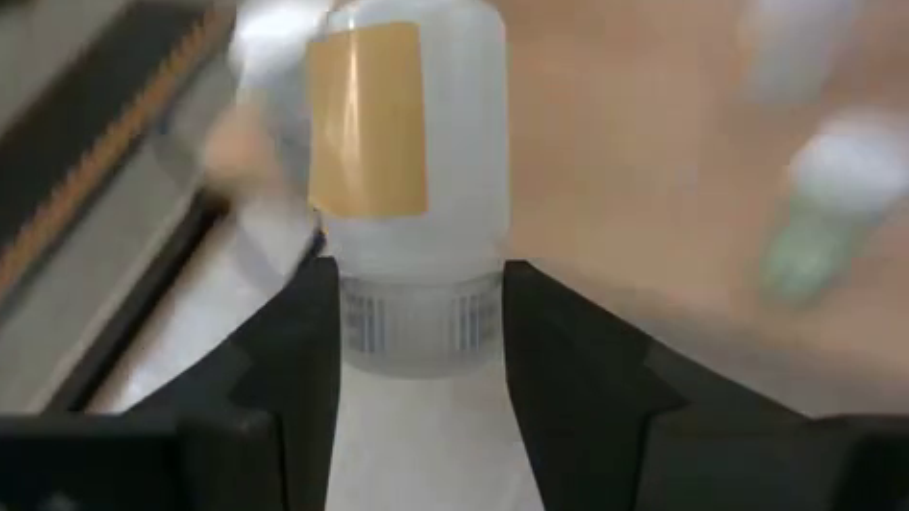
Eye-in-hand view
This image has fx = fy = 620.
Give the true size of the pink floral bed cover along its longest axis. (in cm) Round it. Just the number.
no pink floral bed cover visible

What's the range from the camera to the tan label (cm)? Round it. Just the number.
10

